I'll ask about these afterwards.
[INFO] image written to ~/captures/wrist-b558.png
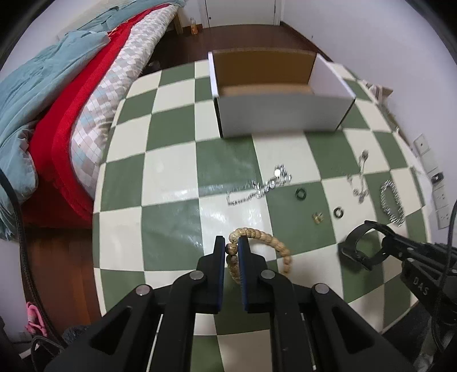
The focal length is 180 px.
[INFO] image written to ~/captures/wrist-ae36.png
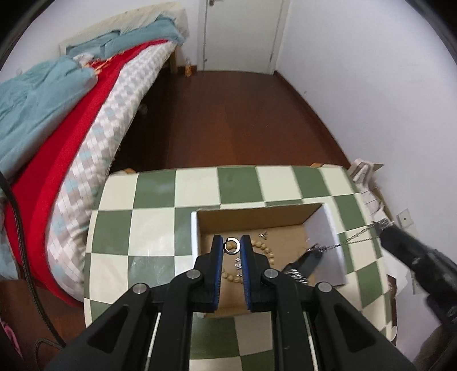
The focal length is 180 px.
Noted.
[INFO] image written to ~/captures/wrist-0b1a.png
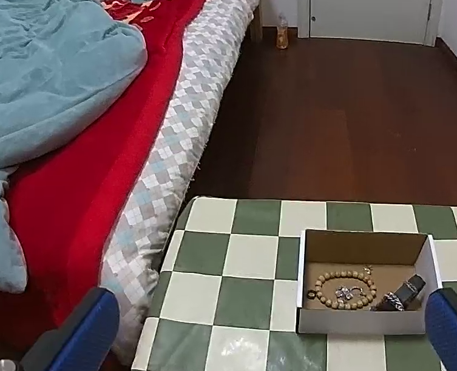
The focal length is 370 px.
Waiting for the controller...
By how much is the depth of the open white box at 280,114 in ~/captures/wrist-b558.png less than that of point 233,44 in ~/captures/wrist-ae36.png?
124.8 cm
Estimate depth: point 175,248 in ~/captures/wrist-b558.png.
18.3 cm
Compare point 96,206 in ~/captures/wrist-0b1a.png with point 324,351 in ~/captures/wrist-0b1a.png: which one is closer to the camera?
point 324,351 in ~/captures/wrist-0b1a.png
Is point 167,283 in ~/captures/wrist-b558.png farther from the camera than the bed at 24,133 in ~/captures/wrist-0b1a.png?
no
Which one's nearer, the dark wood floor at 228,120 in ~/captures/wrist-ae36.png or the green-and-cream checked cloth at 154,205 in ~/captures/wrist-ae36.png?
the green-and-cream checked cloth
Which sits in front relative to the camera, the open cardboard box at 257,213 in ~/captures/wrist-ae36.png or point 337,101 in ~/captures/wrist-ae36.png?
the open cardboard box at 257,213 in ~/captures/wrist-ae36.png
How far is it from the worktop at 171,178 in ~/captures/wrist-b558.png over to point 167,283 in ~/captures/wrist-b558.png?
12.9 cm
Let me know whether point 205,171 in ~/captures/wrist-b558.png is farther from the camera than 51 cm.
no
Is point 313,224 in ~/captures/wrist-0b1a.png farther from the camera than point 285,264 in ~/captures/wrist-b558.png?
yes
